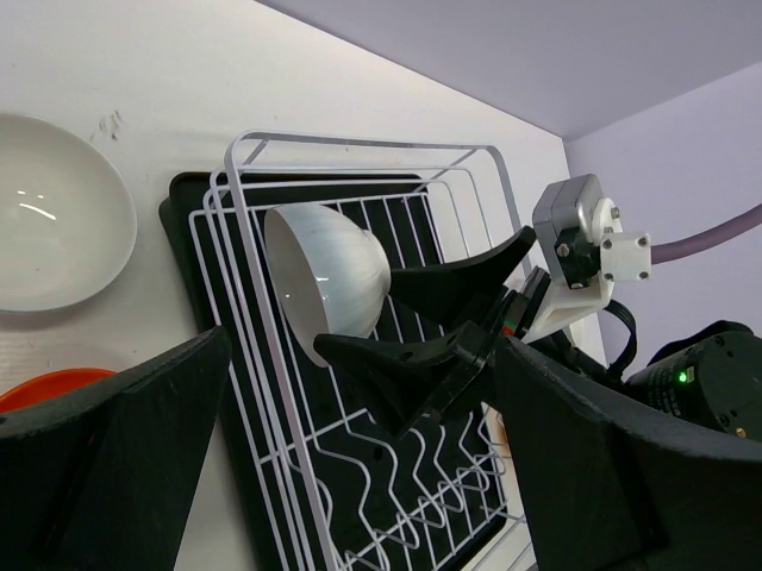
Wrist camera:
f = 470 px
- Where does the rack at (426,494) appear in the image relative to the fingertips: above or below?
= below
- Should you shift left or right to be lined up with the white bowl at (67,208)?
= left
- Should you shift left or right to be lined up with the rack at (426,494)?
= right
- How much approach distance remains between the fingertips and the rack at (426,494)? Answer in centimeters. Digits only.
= 5.1
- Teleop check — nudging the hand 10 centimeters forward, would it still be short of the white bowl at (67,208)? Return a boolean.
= true
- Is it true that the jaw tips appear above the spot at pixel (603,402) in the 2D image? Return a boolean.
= true
